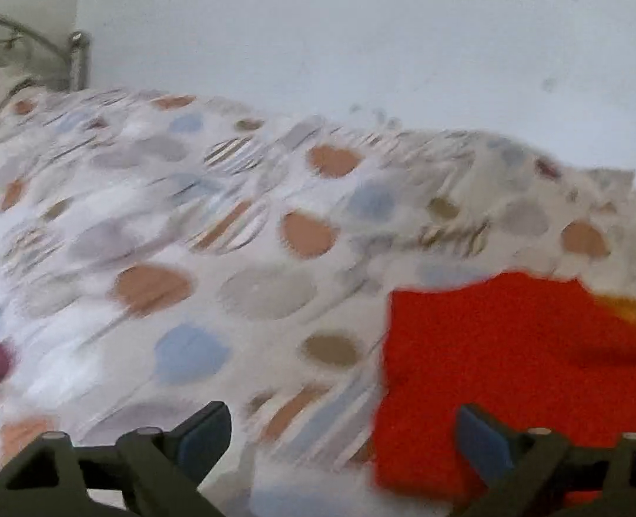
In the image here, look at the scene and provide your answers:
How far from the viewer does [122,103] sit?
62.2cm

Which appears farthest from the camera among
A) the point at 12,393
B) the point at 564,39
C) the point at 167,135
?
the point at 564,39

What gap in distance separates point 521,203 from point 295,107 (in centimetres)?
105.6

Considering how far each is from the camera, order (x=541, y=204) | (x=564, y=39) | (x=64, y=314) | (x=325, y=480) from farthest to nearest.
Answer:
(x=564, y=39) → (x=541, y=204) → (x=64, y=314) → (x=325, y=480)

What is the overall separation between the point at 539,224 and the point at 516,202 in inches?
1.65

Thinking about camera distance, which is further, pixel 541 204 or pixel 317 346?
pixel 541 204

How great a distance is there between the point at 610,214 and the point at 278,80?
1152 mm

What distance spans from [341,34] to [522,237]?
3.616 feet

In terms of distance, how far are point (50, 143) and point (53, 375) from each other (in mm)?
419

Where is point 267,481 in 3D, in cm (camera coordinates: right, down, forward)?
(-2.3, 9.4, 16.8)

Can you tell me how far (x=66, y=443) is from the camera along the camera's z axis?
0.279 ft

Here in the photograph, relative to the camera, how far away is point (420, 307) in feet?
0.91

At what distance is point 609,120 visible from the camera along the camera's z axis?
3.749 ft

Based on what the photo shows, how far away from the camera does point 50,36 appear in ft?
4.17

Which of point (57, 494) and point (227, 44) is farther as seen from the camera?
point (227, 44)

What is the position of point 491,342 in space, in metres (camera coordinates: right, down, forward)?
(0.106, 0.050, 0.248)

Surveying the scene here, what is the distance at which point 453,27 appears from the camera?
3.894 feet

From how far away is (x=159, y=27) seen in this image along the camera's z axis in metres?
1.37

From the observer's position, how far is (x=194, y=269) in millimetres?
342

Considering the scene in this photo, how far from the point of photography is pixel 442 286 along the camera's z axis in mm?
349

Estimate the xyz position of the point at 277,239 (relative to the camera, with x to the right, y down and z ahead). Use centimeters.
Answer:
(-3.6, -1.7, 38.6)
